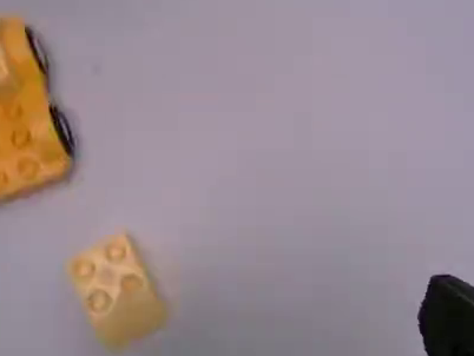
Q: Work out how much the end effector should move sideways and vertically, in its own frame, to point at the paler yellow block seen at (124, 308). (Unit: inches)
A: left: 1.5 in and down: 3.8 in
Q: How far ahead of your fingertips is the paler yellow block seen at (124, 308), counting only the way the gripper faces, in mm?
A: 92 mm
